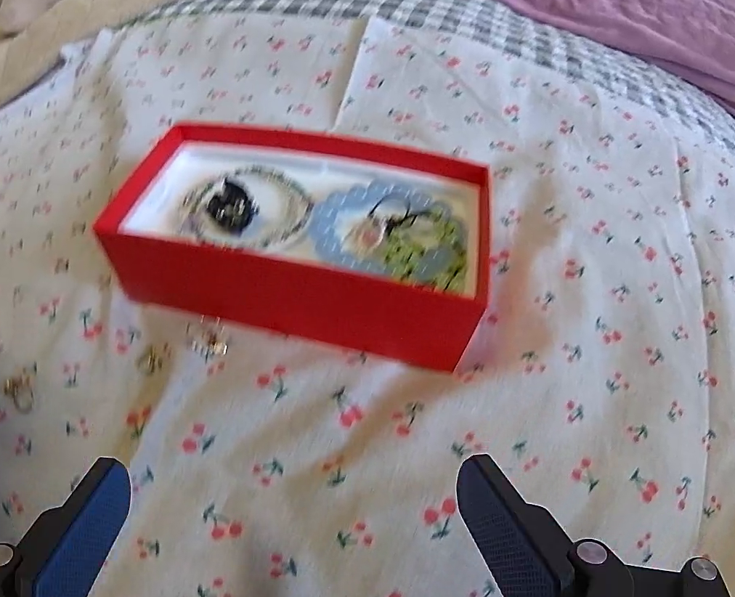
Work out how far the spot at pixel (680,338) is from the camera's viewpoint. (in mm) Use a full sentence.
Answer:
Seen from the camera, the spot at pixel (680,338) lies at a depth of 224 mm.
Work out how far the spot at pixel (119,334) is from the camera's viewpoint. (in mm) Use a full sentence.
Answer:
Seen from the camera, the spot at pixel (119,334) lies at a depth of 207 mm.
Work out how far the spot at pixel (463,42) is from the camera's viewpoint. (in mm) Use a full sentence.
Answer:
Seen from the camera, the spot at pixel (463,42) lies at a depth of 339 mm.
